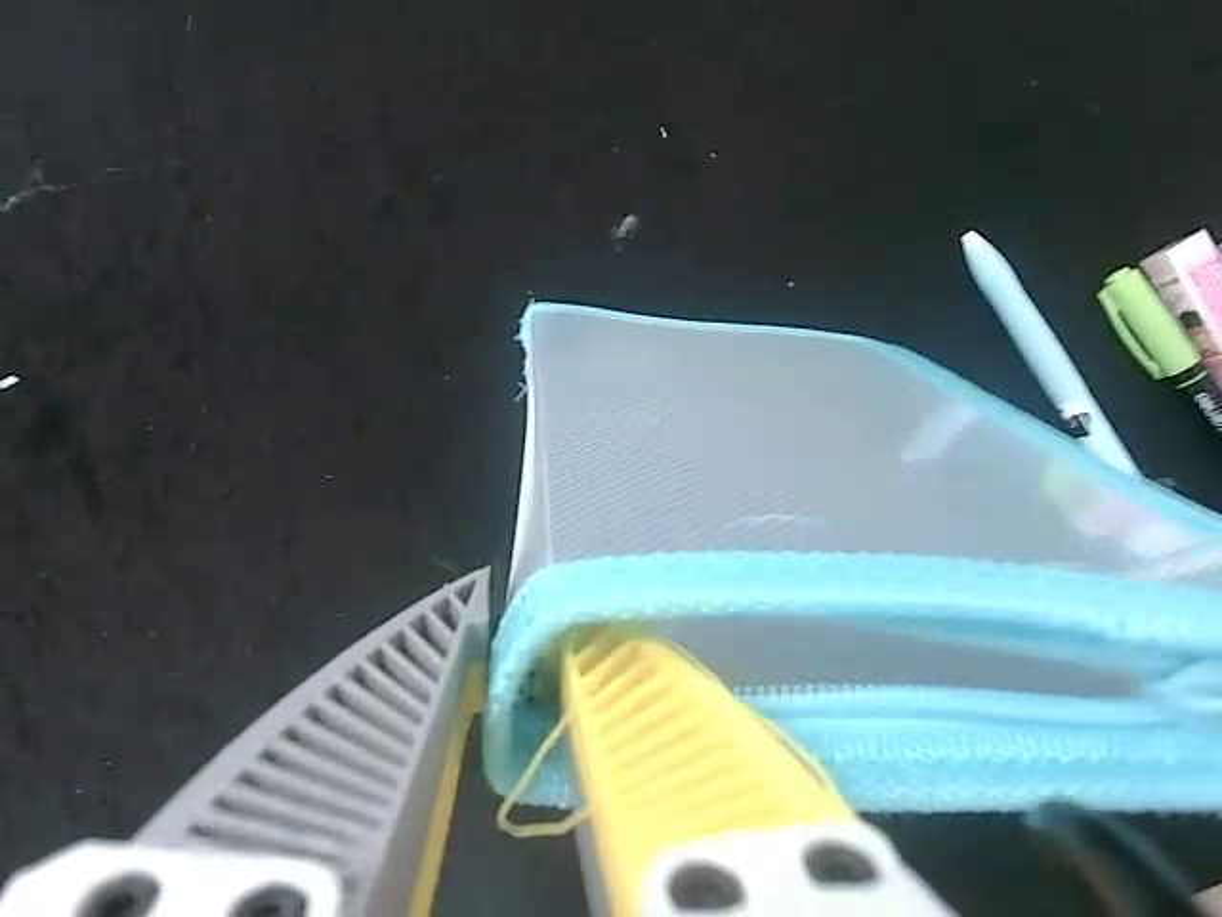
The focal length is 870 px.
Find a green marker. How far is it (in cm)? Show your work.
Location: (1148, 329)
Edge pixels: (1146, 369), (1188, 339)
Apparent size = √((1188 - 1146)² + (369 - 339)²) = 52 px
True size ≈ 1.8 cm
Depth = focal length × true size / apparent size = 870 × 1.8 / 52 = 30.1 cm
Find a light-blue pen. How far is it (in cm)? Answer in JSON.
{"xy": [1058, 377], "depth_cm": 30.6}
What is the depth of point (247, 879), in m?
0.069
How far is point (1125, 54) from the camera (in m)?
0.315
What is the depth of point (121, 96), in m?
0.317
